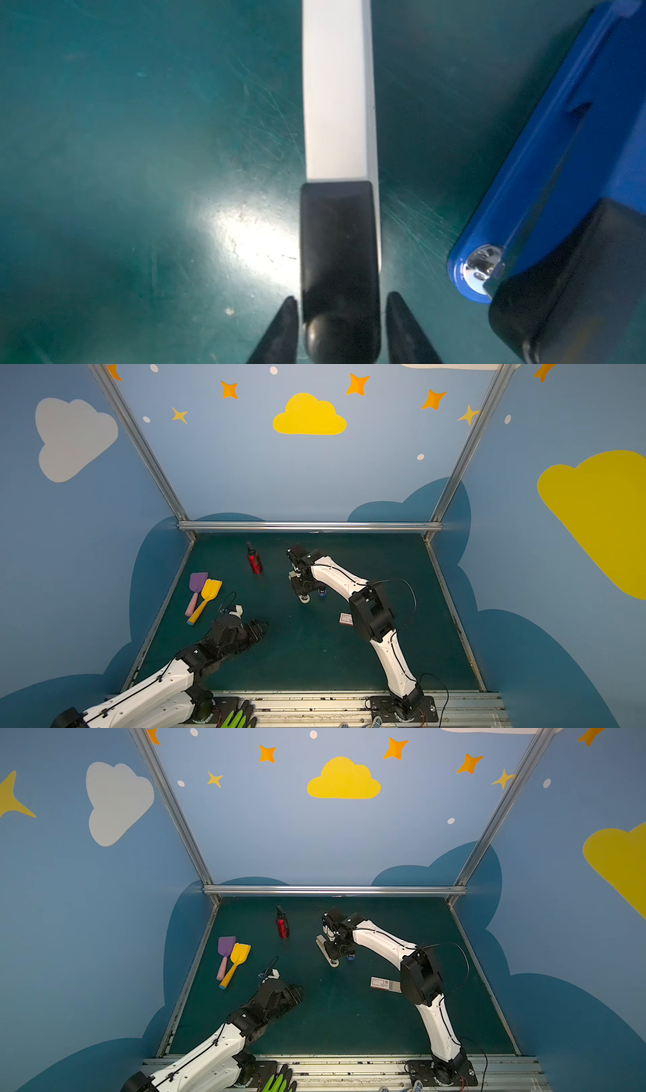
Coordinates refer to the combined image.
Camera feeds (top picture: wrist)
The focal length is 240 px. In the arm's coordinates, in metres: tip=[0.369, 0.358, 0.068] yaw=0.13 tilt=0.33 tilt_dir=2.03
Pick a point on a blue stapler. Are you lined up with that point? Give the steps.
Blue stapler: pixel (570, 159)
Going straight down, the gripper lands at: (335, 306)
Offset right in the picture ≈ 0.097 m
Offset up in the picture ≈ 0.052 m
Picture right, in the arm's axes = (cos(yaw), sin(yaw)) = (cos(0.13), sin(0.13)) = (0.992, 0.130)
Picture up, in the arm's axes = (-sin(yaw), cos(yaw)) = (-0.130, 0.992)
Move = offset right × picture right + offset up × picture up = 0.097 × (0.992, 0.130) + 0.052 × (-0.130, 0.992) = (0.089, 0.064) m
Goal = tip + move = (0.369, 0.358) + (0.089, 0.064) = (0.458, 0.422) m
Length of the move = √(0.089² + 0.064²) = 0.110 m
Lined up (within 0.02 m)? 0.110 ≥ 0.02, so no
